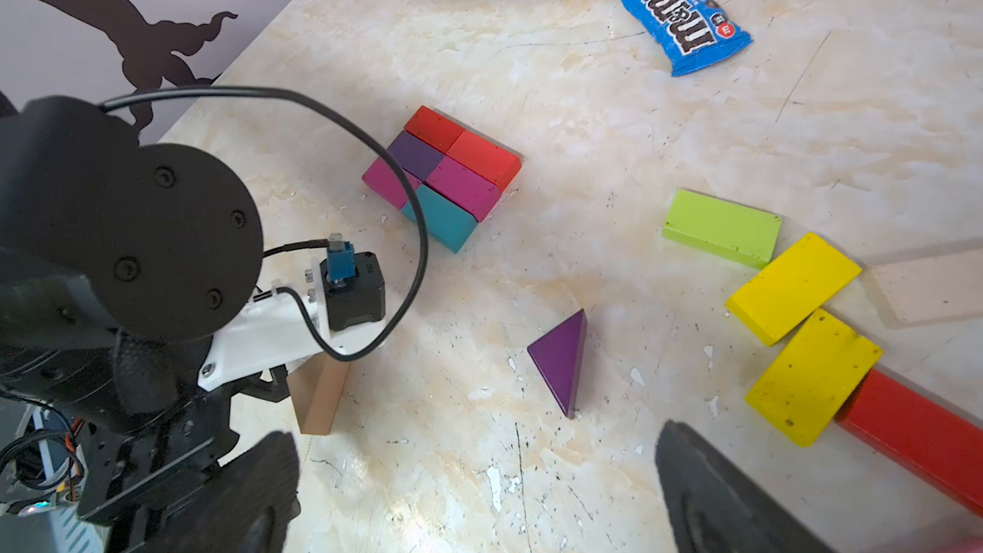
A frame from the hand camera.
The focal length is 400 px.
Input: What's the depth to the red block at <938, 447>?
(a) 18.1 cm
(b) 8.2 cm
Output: a
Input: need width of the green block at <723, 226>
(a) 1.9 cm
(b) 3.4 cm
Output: b
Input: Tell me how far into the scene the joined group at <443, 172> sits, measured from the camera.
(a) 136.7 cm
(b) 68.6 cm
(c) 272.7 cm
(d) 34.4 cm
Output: d
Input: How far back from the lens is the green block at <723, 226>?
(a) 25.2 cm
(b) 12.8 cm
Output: a
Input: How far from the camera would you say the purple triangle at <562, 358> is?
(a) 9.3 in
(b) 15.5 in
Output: a
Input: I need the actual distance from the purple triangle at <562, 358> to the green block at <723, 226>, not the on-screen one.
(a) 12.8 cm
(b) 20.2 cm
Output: a
